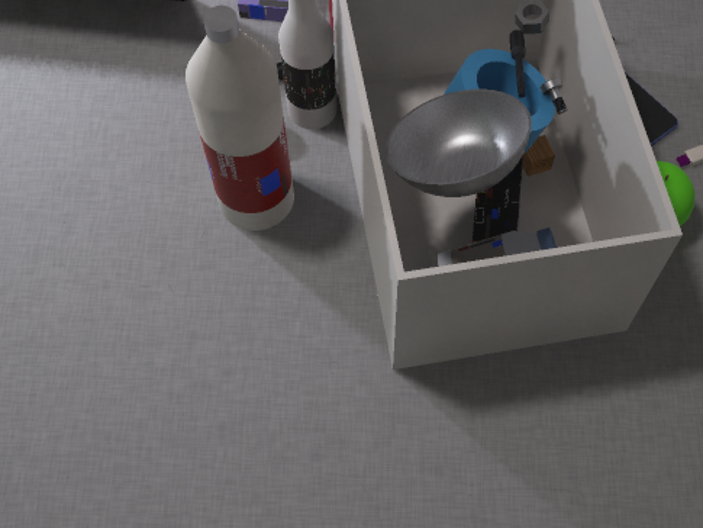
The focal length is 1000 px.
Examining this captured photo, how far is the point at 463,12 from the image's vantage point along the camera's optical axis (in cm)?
114.2

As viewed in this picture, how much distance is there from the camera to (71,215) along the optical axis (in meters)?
1.160

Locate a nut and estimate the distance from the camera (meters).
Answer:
(532,9), 1.087 meters

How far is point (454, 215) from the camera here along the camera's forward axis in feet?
3.767

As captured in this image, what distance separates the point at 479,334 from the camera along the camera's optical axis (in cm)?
101.8

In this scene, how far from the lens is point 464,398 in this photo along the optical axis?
1.051 m

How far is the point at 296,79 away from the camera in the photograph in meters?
1.125

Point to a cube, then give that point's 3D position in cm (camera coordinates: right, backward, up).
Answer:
(538, 157), at (21.6, -114.6, 12.3)

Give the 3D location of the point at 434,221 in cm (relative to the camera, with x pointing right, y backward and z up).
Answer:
(9.5, -114.5, 4.9)

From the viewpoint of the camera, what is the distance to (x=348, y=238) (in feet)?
3.741

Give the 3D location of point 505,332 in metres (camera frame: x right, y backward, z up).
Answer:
(0.159, -1.027, -0.071)

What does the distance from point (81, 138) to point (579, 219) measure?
23.54 inches

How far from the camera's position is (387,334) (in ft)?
3.481
